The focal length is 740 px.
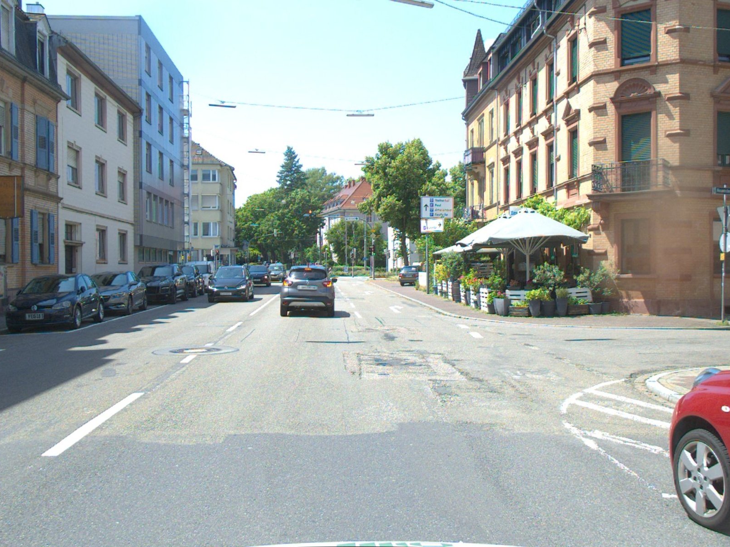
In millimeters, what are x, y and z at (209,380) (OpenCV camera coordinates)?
(-2129, 1402, 10070)

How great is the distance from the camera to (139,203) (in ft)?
135

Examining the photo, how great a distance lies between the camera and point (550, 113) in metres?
31.4

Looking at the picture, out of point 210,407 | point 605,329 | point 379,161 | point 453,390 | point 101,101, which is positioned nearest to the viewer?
point 210,407

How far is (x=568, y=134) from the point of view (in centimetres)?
2878

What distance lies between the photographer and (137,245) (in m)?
41.2

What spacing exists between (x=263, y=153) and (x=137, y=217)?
16.1m

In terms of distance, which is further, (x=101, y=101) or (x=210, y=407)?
(x=101, y=101)

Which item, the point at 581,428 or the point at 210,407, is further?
the point at 210,407

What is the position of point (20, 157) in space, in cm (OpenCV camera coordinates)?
(-1203, -386, 2555)

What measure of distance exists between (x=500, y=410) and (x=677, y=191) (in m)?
19.0

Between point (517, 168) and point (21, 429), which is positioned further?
point (517, 168)

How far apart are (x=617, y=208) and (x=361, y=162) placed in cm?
3379

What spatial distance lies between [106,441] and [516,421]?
3991 millimetres

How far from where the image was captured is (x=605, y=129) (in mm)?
25902

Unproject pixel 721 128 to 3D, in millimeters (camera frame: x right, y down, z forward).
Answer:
(12183, -4743, 25342)

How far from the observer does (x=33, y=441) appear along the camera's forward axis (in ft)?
21.2

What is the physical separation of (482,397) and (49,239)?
76.3 ft

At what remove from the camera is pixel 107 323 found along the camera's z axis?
21.3m

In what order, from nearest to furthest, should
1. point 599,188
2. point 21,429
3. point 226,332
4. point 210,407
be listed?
1. point 21,429
2. point 210,407
3. point 226,332
4. point 599,188

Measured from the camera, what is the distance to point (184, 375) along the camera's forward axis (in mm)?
10431

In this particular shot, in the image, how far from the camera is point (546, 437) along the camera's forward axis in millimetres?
6992

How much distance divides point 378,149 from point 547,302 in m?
43.6
